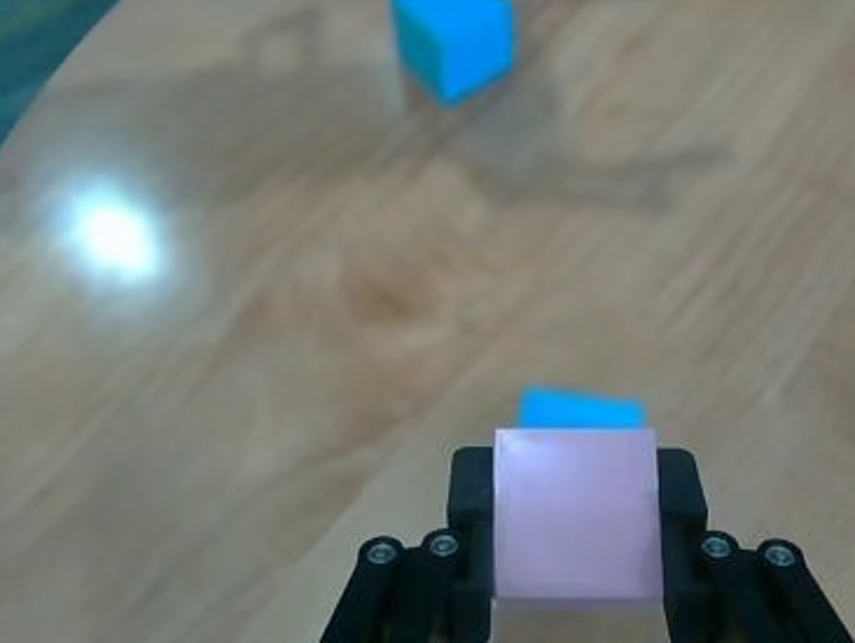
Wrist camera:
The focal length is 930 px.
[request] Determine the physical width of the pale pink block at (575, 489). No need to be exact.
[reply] 27mm
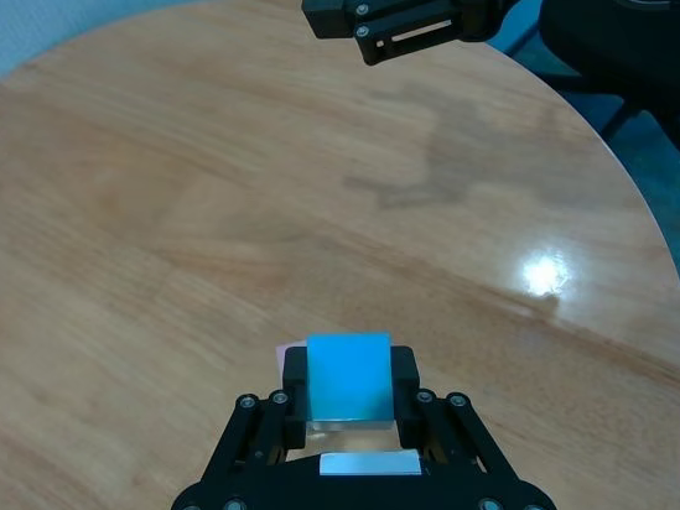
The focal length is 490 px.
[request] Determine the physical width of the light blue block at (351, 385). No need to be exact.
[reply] 27mm
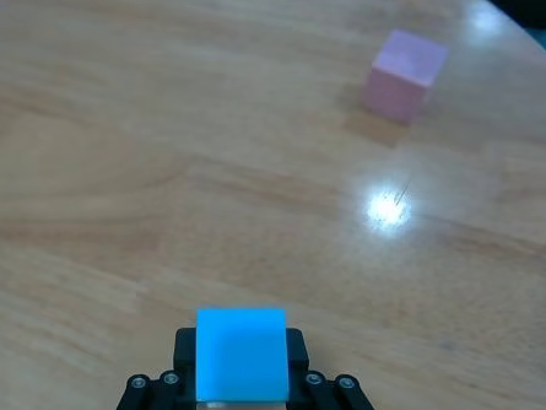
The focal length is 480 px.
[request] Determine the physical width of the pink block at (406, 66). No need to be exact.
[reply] 29mm
